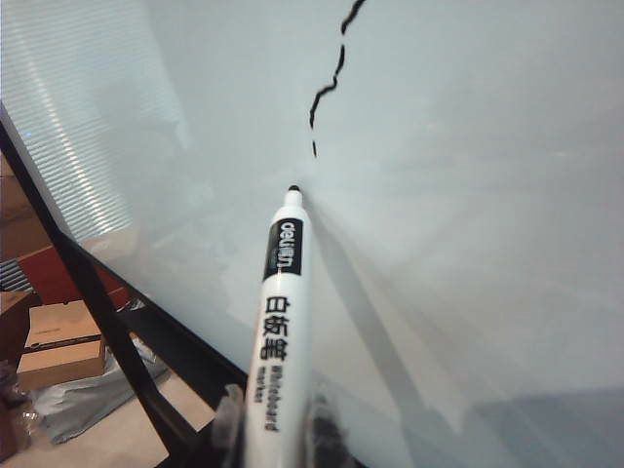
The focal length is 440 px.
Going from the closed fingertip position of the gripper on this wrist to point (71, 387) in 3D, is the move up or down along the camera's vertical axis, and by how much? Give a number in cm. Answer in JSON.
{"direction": "down", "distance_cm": 40.8}

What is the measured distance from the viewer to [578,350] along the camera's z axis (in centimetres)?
11.9

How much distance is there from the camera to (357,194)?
0.154 metres

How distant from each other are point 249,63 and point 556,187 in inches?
4.55

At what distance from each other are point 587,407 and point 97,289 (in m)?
0.851

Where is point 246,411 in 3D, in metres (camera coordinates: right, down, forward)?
(-0.014, 0.035, 0.088)

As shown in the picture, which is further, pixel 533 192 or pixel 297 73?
pixel 297 73

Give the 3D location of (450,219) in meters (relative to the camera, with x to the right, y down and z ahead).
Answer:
(0.039, -0.004, 0.129)

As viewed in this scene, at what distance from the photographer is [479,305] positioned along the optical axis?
137 millimetres

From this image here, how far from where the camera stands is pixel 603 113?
90 millimetres

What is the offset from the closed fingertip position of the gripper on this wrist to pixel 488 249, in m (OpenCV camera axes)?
(0.057, -0.033, 0.029)

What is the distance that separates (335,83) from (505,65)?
5.4 cm

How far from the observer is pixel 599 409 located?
123mm

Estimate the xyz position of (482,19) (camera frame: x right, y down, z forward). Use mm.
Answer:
(36, -47, 98)

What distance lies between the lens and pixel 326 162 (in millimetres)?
158

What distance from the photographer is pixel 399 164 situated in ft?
0.439

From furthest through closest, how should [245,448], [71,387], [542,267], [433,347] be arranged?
[71,387]
[433,347]
[542,267]
[245,448]

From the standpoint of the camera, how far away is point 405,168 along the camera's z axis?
133mm

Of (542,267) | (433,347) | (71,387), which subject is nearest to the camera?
(542,267)

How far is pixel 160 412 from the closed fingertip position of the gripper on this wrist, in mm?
983

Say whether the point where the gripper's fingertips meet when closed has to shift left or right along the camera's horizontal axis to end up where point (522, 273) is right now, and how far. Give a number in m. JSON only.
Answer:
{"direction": "right", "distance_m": 0.064}

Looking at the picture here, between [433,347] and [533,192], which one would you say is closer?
[533,192]

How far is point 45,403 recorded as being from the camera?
1277mm

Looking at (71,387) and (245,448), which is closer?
(245,448)

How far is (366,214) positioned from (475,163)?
0.157ft

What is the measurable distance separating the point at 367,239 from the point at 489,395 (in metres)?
0.068

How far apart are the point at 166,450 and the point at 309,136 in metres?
1.241
